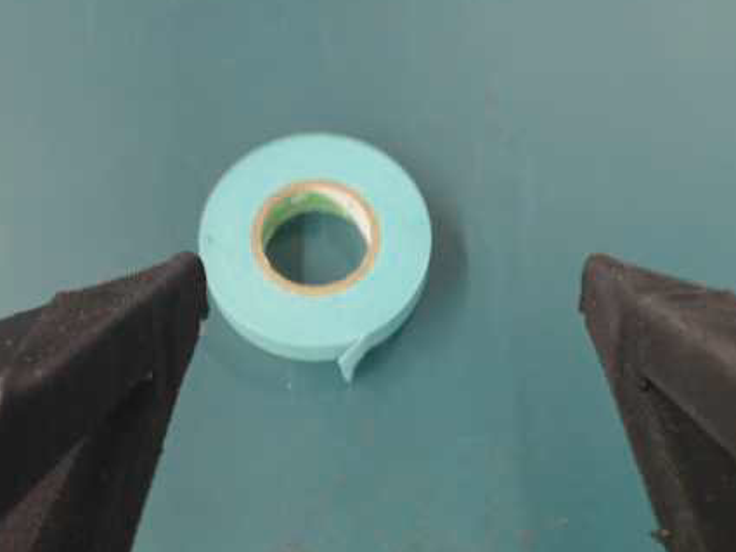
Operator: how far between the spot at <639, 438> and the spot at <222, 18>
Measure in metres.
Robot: 0.20
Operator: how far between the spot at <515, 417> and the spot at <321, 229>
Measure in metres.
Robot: 0.06
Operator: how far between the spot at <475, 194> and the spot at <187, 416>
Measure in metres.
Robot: 0.09
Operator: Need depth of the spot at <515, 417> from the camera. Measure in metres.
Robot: 0.25
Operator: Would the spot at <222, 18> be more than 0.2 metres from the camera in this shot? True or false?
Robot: true
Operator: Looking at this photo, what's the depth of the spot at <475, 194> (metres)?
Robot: 0.28
